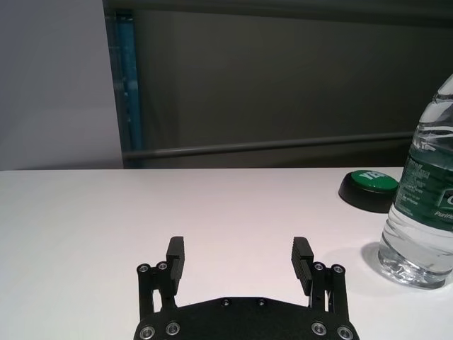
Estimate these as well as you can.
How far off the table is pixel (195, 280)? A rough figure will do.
0.00 m

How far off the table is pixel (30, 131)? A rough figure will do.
0.07 m

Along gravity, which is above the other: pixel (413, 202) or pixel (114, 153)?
pixel (413, 202)

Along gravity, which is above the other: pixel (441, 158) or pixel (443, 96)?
pixel (443, 96)

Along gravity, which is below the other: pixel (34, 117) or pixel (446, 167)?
pixel (34, 117)

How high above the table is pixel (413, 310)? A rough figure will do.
0.00 m

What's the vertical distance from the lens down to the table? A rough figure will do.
0.20 m

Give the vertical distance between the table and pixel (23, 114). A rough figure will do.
0.10 m

